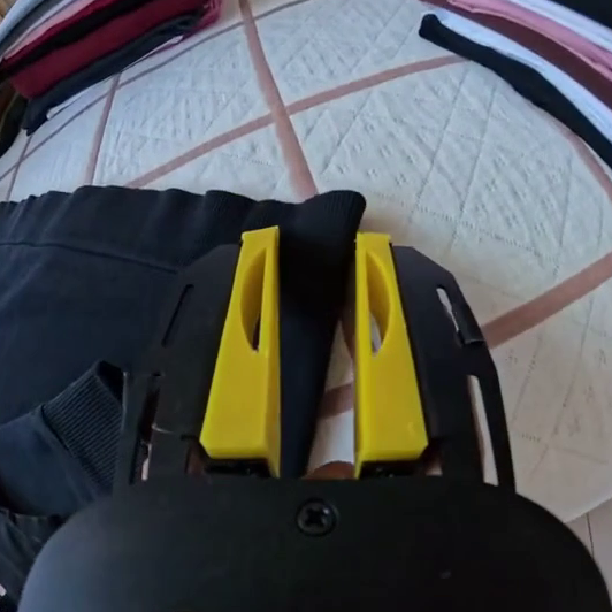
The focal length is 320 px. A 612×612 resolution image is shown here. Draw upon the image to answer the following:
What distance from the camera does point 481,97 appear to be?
0.167 metres

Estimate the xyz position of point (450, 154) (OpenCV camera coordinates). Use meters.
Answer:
(0.084, -0.087, 0.162)

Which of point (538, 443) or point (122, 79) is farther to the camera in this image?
point (122, 79)

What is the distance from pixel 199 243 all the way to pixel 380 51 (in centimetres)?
20.3

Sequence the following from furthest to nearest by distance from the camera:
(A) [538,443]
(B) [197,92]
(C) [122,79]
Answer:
1. (C) [122,79]
2. (B) [197,92]
3. (A) [538,443]

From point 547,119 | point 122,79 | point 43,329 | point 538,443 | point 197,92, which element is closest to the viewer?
point 538,443

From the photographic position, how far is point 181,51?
0.881 ft

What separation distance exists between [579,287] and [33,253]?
373 millimetres

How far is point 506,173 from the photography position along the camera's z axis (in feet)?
0.494

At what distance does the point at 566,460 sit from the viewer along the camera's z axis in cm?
11.6

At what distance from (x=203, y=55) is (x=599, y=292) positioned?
1.243ft

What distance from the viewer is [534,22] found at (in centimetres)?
11.2

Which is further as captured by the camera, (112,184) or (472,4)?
(112,184)

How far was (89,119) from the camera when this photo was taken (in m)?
0.274

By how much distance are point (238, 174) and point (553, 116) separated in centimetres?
21.6

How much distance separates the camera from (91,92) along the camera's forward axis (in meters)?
0.296

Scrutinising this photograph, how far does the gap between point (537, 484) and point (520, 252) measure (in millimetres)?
116

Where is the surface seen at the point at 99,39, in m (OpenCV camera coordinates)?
(-0.242, -0.291, 0.240)

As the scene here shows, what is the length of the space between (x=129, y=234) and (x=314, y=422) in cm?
16.1

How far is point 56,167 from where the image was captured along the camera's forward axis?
263 mm

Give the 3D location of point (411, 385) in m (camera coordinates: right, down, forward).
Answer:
(0.024, 0.019, 0.071)

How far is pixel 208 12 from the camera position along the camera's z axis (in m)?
0.262

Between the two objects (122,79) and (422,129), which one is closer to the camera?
(422,129)
